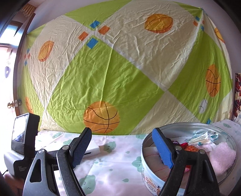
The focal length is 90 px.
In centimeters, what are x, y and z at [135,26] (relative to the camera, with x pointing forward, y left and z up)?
(26.1, -5.2, 29.4)

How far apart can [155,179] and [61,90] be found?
16.61 inches

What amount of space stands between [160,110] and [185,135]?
0.484 feet

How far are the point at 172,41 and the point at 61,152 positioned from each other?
429mm

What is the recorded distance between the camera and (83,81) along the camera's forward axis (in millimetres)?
316

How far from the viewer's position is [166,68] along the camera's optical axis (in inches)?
11.35

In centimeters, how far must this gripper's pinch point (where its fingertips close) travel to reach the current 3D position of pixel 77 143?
6.8

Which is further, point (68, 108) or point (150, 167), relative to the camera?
point (68, 108)

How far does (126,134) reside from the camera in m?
0.38

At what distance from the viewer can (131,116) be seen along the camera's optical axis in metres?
0.35

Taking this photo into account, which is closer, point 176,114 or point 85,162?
point 85,162

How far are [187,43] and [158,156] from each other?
1.417ft

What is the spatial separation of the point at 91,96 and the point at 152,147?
10.30 inches

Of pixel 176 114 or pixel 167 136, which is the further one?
pixel 176 114

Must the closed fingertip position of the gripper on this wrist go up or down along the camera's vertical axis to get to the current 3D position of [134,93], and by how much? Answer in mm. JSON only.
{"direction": "up", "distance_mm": 73}

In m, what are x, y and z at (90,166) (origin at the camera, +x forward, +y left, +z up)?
(0.202, 0.085, -0.174)

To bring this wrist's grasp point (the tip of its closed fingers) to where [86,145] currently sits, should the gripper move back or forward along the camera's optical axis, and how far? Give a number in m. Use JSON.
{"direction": "back", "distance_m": 0.035}

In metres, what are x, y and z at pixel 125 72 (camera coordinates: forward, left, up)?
(0.298, -0.015, 0.104)

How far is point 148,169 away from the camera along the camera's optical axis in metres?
0.12

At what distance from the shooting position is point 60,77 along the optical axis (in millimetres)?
322

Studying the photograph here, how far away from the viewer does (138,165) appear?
0.668ft

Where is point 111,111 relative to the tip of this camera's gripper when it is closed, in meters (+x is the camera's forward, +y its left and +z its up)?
(0.207, 0.038, 0.008)

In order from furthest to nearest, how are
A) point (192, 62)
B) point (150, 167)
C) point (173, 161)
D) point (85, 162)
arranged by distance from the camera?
1. point (192, 62)
2. point (85, 162)
3. point (150, 167)
4. point (173, 161)

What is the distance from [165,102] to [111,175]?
0.31m

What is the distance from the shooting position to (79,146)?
0.08m

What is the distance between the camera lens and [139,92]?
0.31 metres

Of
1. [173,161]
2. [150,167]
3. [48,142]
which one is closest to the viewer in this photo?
[173,161]
